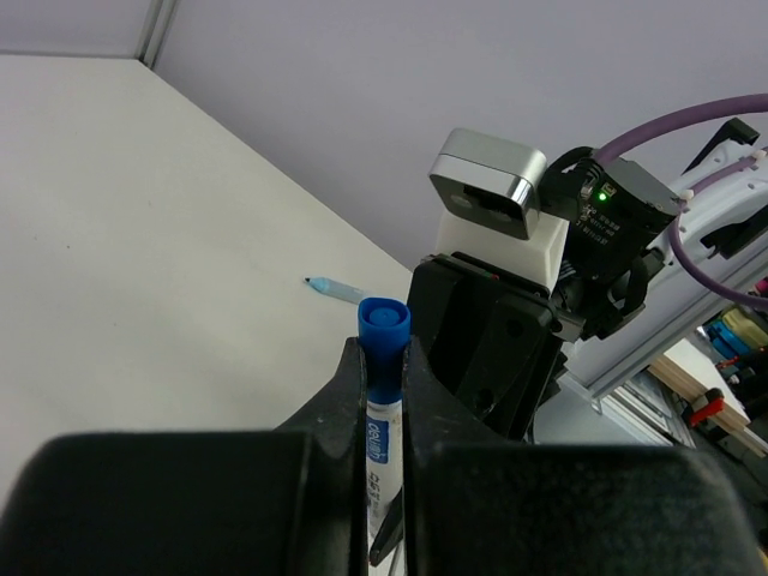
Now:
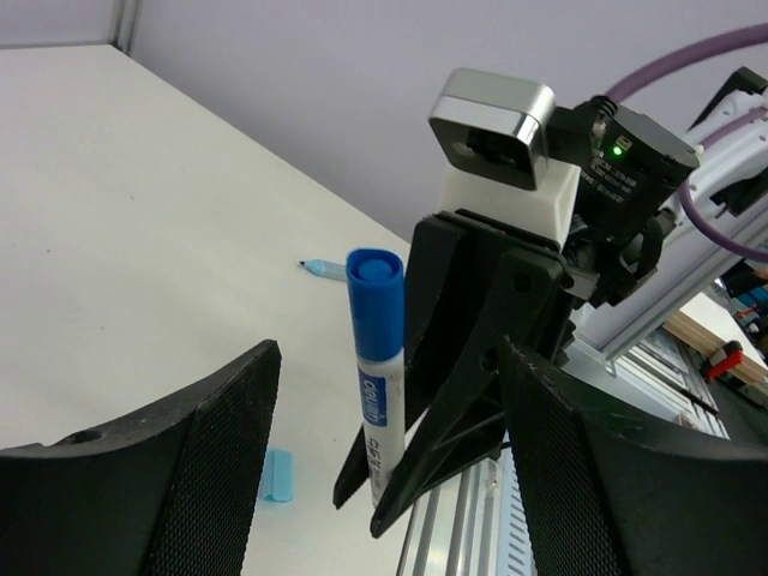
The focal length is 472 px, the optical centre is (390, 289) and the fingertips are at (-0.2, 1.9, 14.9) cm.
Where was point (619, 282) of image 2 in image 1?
[607, 317]
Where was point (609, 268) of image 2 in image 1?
[597, 302]
